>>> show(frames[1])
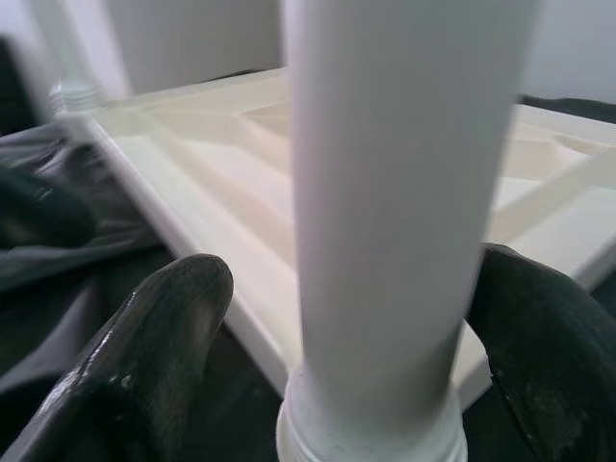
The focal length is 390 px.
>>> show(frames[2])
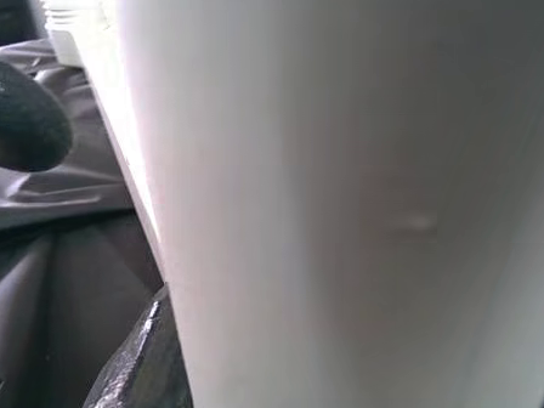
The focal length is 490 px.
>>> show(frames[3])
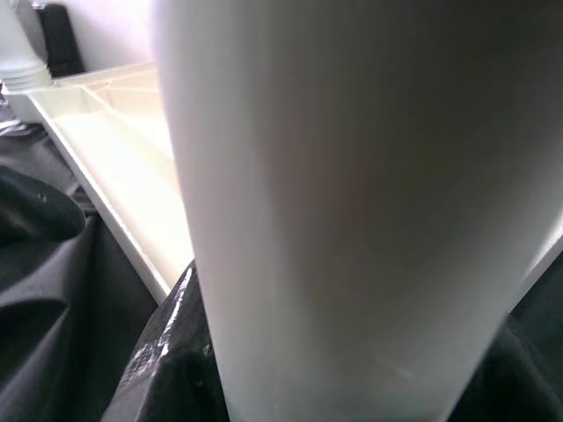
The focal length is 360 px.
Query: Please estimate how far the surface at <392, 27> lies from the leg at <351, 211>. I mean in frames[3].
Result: 0.024 m.
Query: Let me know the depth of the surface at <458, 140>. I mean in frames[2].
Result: 0.050 m.
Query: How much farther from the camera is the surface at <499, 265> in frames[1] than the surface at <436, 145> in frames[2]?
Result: 0.025 m.
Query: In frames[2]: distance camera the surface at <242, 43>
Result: 0.050 m.
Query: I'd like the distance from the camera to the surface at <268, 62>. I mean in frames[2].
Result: 0.050 m.
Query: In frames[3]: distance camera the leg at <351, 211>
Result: 0.050 m.
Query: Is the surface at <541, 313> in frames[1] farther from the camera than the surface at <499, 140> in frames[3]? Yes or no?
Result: Yes.
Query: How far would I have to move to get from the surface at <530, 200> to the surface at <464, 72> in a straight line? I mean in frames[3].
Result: 0.021 m.
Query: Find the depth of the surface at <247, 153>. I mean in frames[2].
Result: 0.054 m.
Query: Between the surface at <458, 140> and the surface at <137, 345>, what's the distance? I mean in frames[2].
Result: 0.047 m.
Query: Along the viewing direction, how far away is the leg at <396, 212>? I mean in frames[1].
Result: 0.056 m.
